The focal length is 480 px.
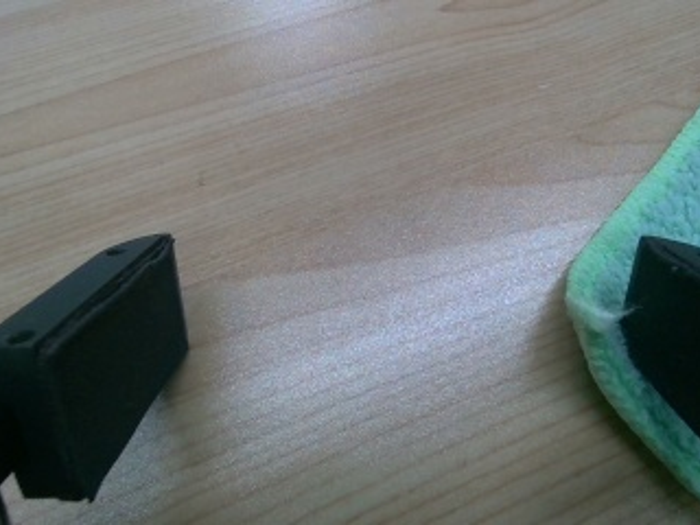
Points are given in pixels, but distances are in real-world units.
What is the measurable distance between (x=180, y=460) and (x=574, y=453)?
0.074 meters

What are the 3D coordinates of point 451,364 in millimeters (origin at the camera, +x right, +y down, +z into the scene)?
(21, 21, 95)

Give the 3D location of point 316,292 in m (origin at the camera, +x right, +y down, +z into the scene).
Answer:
(-0.007, 0.006, 0.102)

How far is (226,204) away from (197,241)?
0.011 metres

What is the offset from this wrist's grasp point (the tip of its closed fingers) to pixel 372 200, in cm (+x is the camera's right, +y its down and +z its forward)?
(-0.4, -1.0, 0.4)

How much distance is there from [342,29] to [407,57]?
0.021 metres

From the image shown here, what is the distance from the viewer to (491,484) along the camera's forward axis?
0.283 feet

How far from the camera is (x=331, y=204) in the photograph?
111mm

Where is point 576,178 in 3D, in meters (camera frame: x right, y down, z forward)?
(0.055, -0.020, 0.112)

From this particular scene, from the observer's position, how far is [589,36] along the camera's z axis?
131 millimetres

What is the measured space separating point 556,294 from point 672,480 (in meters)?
0.040

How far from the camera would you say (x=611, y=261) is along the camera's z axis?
3.64 inches

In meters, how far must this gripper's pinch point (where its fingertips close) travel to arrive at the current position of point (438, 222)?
0.012

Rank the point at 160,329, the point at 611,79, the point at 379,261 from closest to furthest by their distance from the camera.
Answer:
the point at 160,329 → the point at 379,261 → the point at 611,79

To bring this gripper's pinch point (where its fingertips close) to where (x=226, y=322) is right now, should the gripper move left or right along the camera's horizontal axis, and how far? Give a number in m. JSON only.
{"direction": "left", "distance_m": 0.035}

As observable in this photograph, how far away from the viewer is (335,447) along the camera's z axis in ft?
0.294

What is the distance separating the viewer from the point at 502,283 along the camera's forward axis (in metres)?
0.102

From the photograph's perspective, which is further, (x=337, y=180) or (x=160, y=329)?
(x=337, y=180)

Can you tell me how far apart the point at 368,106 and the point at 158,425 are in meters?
0.088

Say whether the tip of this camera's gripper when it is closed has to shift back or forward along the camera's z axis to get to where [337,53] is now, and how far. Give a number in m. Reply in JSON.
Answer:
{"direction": "forward", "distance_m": 0.023}

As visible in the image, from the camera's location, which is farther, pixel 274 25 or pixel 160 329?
pixel 274 25

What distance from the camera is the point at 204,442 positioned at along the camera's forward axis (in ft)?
0.297

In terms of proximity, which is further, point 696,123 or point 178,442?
point 696,123

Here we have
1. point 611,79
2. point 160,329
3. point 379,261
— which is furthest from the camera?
point 611,79

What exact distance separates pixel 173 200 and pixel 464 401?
0.257 feet

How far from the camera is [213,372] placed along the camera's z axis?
0.096 meters

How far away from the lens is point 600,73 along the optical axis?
12.6cm
